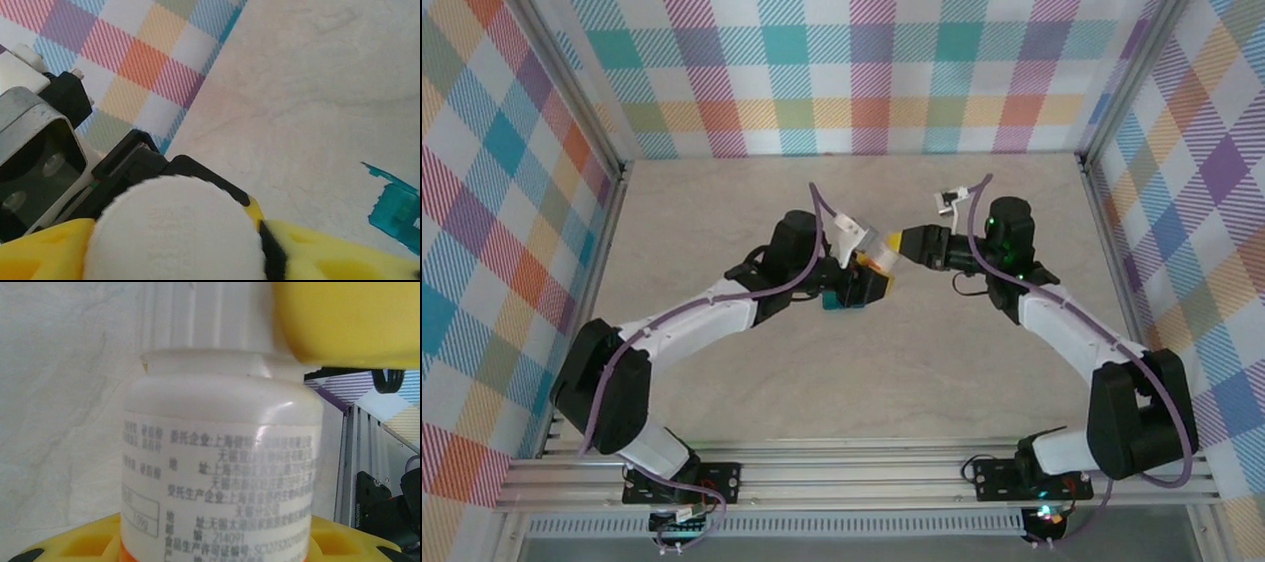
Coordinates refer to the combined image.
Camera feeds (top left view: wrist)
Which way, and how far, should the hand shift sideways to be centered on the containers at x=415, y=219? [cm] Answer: 17.9 right
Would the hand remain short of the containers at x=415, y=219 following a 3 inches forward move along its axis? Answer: Yes.
